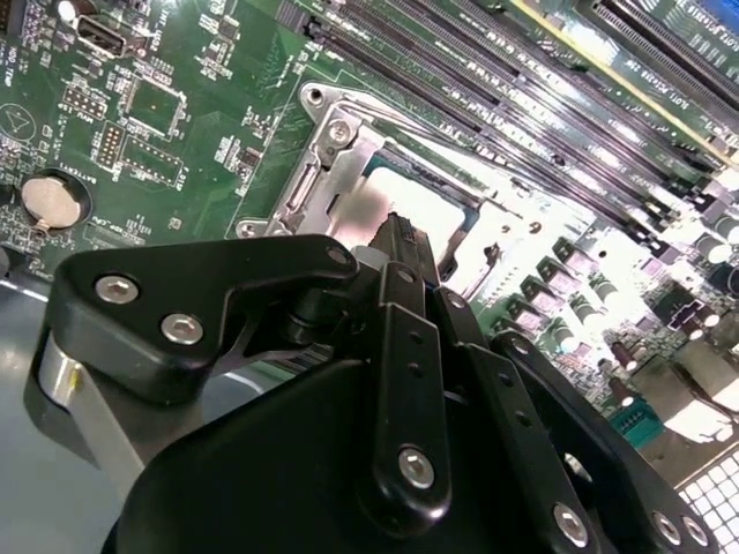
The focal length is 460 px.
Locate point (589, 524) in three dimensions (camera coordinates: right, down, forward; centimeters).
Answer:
(3.4, 3.9, 7.0)

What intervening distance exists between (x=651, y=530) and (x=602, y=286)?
12.6 centimetres

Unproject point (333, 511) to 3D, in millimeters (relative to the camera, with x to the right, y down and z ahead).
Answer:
(-5, 32, 61)

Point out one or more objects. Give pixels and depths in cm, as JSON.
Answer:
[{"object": "cpu", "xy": [404, 199], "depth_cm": 16.2}]

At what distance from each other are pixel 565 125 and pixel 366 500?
14.1 centimetres

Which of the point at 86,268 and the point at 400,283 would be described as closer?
the point at 86,268

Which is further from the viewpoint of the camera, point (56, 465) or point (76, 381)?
point (56, 465)

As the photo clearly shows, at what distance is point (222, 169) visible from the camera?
16.5 cm

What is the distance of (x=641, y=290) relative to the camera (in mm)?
192

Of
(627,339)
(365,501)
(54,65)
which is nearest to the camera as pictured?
(365,501)

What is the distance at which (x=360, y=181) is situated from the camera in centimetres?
16.0

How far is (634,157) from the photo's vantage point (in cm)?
16.0

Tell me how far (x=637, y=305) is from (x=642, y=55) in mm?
102

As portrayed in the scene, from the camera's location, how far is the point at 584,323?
0.189 m

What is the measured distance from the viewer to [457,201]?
6.53 inches

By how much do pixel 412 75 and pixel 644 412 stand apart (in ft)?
0.627

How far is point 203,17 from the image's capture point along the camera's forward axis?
0.141m

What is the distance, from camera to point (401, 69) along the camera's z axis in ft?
0.480
